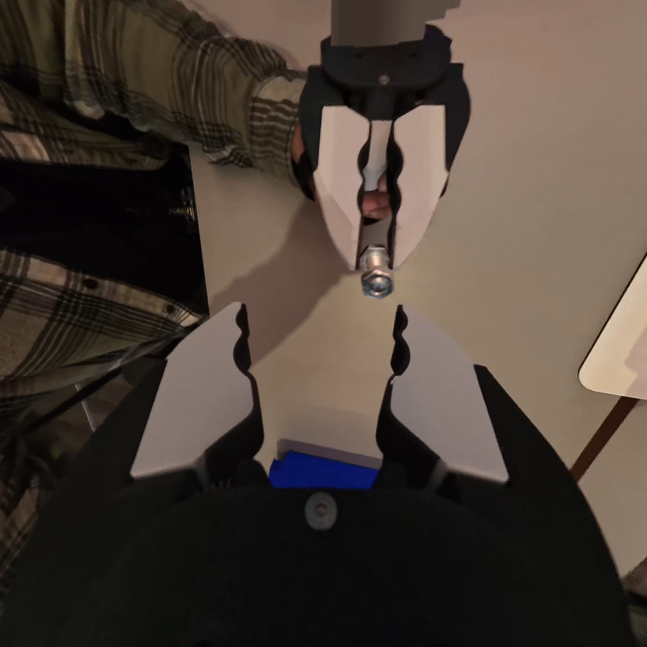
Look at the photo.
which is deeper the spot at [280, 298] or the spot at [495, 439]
The spot at [280, 298]
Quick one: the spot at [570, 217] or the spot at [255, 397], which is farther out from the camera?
The spot at [570, 217]
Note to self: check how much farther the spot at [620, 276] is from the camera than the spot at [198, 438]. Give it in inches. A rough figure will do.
About 9 inches
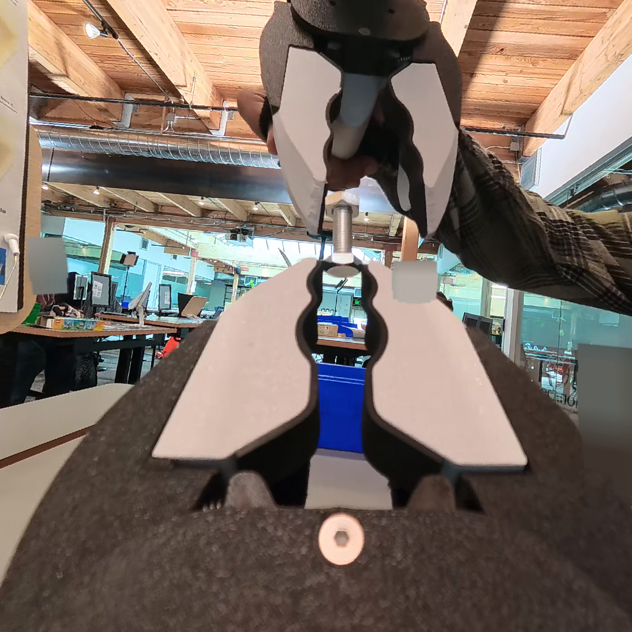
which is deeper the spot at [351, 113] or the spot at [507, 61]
The spot at [507, 61]
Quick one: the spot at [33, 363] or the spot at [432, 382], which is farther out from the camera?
The spot at [33, 363]
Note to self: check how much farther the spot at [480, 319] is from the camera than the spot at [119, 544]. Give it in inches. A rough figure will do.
About 149 inches
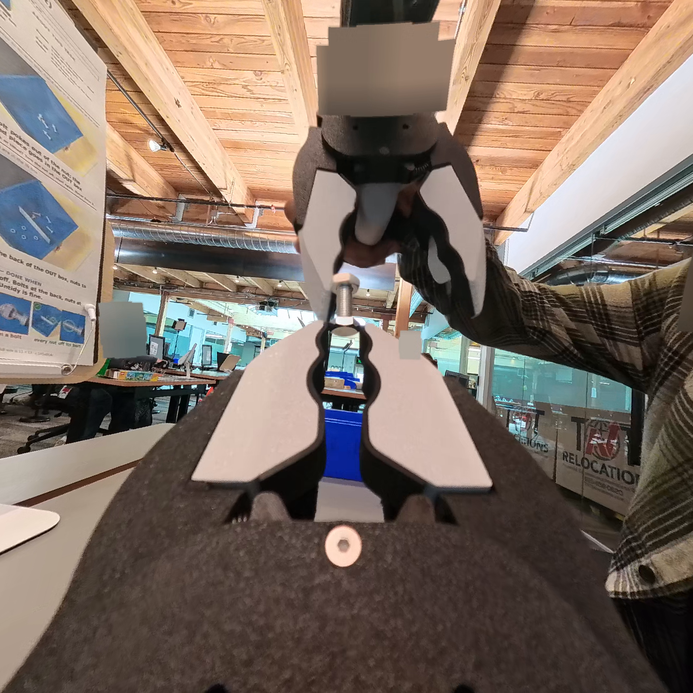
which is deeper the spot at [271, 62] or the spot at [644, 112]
The spot at [271, 62]
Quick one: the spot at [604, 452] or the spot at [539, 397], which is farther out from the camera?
The spot at [539, 397]
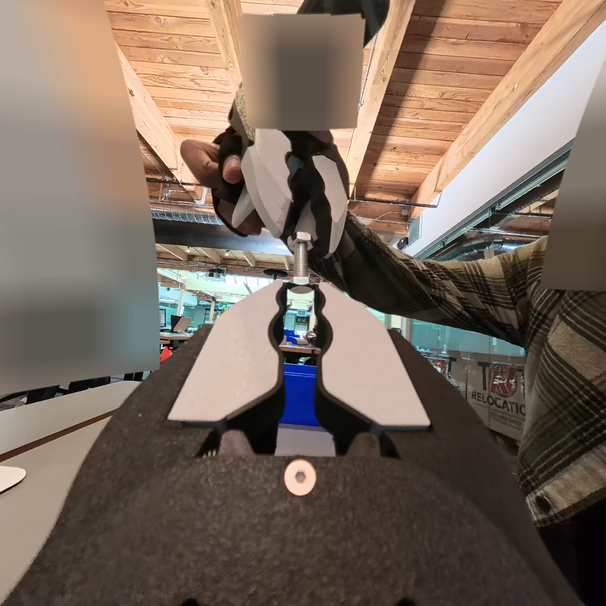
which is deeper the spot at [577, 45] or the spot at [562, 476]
The spot at [577, 45]
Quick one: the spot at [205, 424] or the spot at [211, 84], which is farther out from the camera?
The spot at [211, 84]
